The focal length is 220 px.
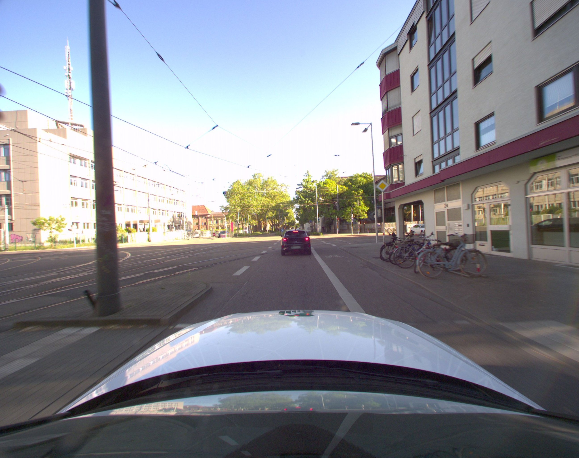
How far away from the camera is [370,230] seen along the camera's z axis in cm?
4158

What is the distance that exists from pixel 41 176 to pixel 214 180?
4839 centimetres

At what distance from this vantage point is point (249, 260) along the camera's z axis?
10794 millimetres

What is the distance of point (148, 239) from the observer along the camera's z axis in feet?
151

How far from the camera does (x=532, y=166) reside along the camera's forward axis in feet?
23.5

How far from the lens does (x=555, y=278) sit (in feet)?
16.6

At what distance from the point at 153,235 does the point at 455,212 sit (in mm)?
50442

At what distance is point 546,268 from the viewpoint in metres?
6.04

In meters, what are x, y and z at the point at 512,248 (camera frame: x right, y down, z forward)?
(8.18, 0.77, 8.09)

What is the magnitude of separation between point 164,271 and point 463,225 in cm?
1353

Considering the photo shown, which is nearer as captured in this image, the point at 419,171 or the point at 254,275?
the point at 254,275

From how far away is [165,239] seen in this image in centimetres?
5031

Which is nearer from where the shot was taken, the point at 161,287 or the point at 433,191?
the point at 161,287

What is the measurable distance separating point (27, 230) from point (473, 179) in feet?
214

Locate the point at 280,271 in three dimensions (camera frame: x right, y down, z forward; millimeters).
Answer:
(-478, 1529, 7696)

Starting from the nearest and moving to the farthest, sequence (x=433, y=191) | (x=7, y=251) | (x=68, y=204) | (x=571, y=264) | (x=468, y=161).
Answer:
(x=571, y=264) → (x=468, y=161) → (x=433, y=191) → (x=7, y=251) → (x=68, y=204)

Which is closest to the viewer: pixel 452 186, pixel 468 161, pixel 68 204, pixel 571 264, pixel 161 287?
pixel 161 287

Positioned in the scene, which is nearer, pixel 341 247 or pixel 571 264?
pixel 571 264

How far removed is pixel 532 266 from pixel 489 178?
4164 millimetres

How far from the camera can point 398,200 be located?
17.0 meters

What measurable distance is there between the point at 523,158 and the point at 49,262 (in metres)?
24.8

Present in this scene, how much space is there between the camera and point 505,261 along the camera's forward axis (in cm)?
715

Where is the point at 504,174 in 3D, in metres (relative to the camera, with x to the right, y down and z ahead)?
(8.08, -2.01, 8.30)
